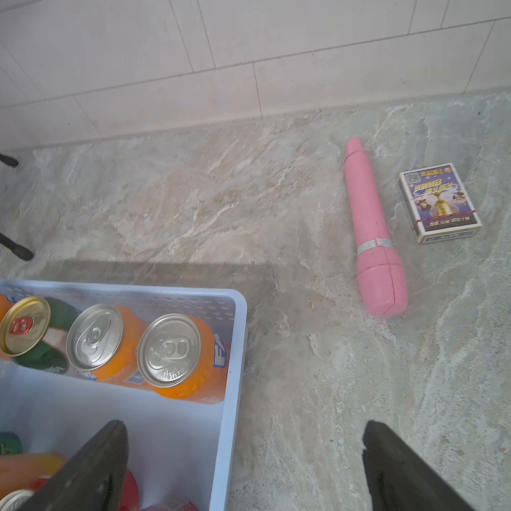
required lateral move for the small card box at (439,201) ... right
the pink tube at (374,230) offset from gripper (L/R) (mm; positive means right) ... 138
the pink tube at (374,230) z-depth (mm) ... 311
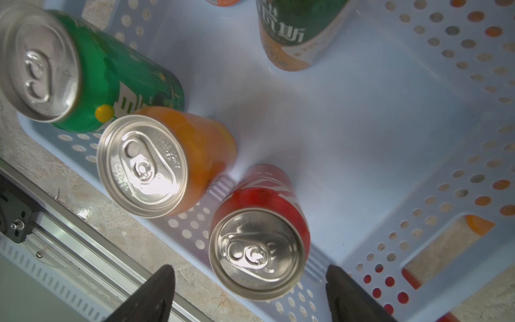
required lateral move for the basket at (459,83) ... right
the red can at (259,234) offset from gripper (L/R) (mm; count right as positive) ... 4
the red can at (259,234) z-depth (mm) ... 100
